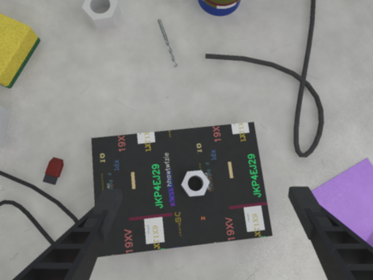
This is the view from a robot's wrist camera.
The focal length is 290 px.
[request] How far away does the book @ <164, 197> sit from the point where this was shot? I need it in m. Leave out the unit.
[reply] 0.309
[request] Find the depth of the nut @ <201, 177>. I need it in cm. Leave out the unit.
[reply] 30.2
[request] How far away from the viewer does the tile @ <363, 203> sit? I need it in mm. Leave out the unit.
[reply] 335
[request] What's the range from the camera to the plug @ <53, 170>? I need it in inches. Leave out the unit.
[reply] 12.7
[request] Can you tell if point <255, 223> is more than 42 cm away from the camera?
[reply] no
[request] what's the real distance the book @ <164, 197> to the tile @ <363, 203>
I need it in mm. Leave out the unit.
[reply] 230
